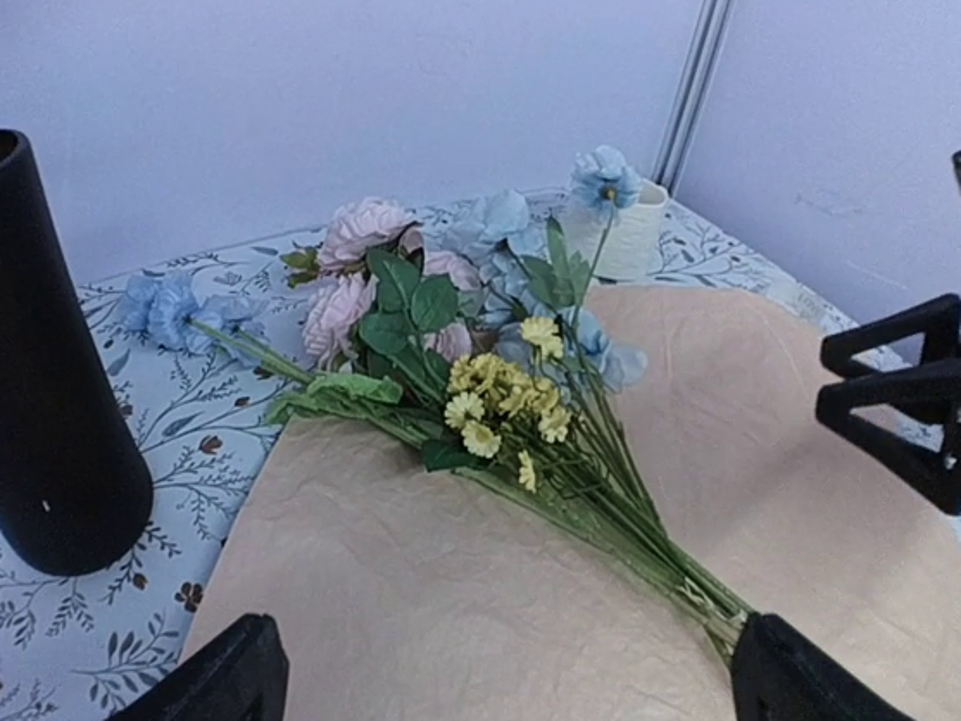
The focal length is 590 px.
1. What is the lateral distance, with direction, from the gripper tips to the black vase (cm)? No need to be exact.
Left by 20cm
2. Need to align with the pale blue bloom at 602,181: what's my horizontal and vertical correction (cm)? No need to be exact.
Right by 8cm and up by 2cm
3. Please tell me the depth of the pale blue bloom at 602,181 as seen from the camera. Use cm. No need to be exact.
46cm
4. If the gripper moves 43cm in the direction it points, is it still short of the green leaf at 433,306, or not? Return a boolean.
False
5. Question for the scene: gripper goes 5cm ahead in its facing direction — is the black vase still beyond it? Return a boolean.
True
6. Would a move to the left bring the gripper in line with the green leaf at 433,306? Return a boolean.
True
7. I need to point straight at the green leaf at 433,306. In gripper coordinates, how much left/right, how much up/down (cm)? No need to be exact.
Left by 5cm and down by 4cm
